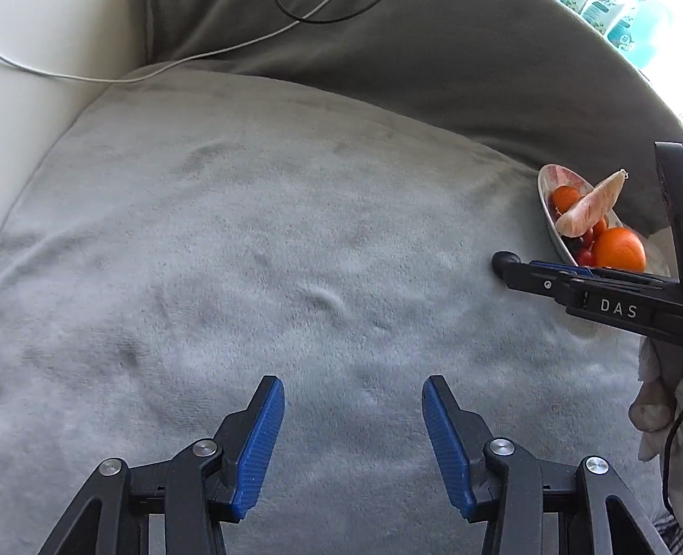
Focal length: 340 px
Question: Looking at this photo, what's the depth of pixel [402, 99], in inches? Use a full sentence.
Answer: The z-distance from the camera to pixel [402, 99] is 12.8 in.

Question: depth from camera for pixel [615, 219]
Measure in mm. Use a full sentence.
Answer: Relative to the camera, pixel [615, 219] sits at a depth of 307 mm.

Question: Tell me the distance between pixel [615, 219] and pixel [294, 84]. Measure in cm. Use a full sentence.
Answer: The actual distance between pixel [615, 219] and pixel [294, 84] is close to 40.0 cm.

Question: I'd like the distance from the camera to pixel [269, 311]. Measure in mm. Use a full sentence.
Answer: Along the camera's viewing axis, pixel [269, 311] is 179 mm out.

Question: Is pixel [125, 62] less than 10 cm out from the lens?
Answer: no

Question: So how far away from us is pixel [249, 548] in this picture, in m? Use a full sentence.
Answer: From the viewpoint of this photo, pixel [249, 548] is 0.114 m away.

